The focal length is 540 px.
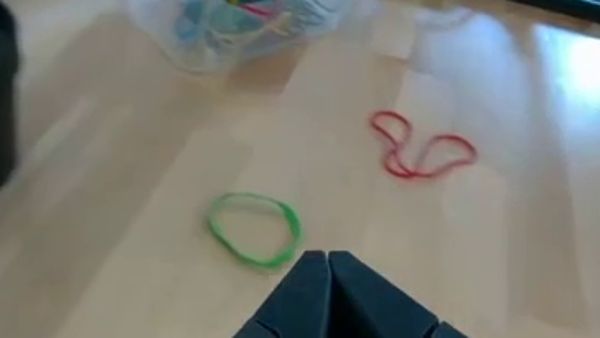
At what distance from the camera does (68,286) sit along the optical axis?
11.30 inches

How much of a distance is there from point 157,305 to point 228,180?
10.6cm

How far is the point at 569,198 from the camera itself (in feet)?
1.35

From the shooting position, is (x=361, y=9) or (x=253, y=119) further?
(x=361, y=9)

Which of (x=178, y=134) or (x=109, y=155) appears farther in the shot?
(x=178, y=134)

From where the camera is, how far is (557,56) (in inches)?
22.07

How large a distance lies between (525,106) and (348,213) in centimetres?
22.5

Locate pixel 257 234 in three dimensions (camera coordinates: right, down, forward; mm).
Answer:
(-27, 42, 336)

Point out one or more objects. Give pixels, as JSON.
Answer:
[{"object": "green band", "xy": [256, 230]}]

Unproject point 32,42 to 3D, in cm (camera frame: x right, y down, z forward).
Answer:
(-22.8, -10.8, 43.9)

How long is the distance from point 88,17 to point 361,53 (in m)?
0.26

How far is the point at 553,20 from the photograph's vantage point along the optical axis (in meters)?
0.62

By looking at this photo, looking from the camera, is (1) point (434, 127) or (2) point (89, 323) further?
(1) point (434, 127)

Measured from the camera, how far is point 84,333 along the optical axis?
10.61 inches

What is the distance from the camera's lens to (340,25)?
1.761ft

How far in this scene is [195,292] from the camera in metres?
0.30

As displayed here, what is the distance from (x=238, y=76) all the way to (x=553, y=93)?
29.1 cm

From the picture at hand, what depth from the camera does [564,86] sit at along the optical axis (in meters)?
0.52
